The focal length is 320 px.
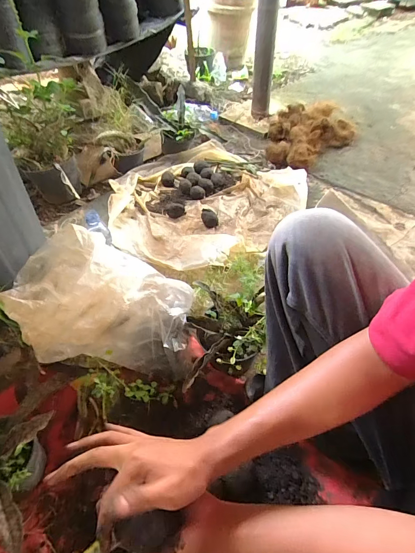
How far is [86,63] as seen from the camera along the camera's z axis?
142.1 centimetres

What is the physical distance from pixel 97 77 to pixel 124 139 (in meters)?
0.545

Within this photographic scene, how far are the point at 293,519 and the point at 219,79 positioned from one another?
226.7 centimetres

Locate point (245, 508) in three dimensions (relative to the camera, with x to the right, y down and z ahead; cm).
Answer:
(4.1, 24.7, 34.4)

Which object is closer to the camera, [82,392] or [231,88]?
[82,392]

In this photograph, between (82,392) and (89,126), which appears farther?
(89,126)

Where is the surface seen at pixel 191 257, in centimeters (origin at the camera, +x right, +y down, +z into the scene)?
(-4.4, -5.3, 89.5)

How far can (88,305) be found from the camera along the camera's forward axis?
54.0 cm

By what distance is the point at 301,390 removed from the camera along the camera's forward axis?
1.182ft

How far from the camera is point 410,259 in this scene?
3.066ft

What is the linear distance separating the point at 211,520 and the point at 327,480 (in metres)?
0.343

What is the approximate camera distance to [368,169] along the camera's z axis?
4.189 feet

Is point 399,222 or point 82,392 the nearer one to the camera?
point 82,392

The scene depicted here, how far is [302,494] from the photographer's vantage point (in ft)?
1.848

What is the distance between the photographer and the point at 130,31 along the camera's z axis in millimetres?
1437

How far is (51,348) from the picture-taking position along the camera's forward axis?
0.552 metres

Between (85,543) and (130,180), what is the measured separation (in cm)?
105.4

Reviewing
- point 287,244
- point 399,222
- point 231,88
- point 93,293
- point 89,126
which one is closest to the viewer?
point 287,244

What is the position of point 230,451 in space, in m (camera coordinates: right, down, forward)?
(0.023, 0.181, 0.334)

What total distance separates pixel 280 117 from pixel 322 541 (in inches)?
58.14

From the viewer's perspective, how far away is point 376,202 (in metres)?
1.103

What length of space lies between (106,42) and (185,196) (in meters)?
0.851

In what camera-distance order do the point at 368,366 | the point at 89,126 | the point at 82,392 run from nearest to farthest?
the point at 368,366
the point at 82,392
the point at 89,126
